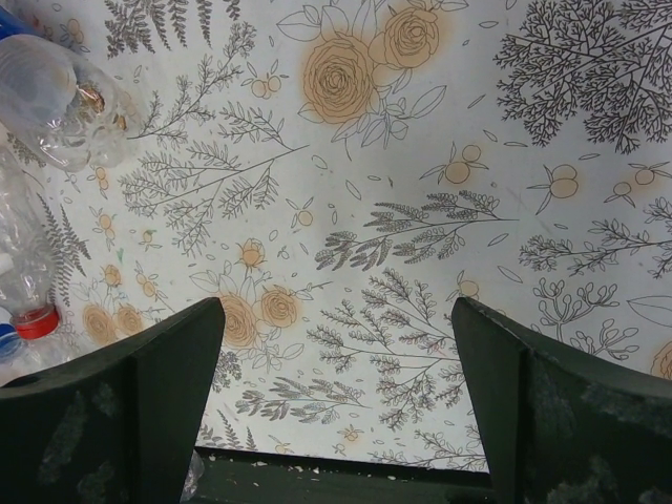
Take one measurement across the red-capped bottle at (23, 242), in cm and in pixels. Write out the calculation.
Actual size ≈ 14.7 cm
Endpoints: (17, 165), (31, 338)
Size in pixels = √((31 - 17)² + (338 - 165)²) = 174 px
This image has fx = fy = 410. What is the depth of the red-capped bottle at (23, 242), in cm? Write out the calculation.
Depth = focal length × actual size / size in pixels = 410 × 14.7 / 174 = 34.6 cm
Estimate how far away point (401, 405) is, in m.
0.250
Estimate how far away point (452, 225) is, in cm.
20.9
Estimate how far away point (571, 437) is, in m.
0.074
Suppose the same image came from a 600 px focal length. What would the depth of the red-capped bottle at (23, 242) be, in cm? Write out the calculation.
Depth = focal length × actual size / size in pixels = 600 × 14.7 / 174 = 50.7 cm
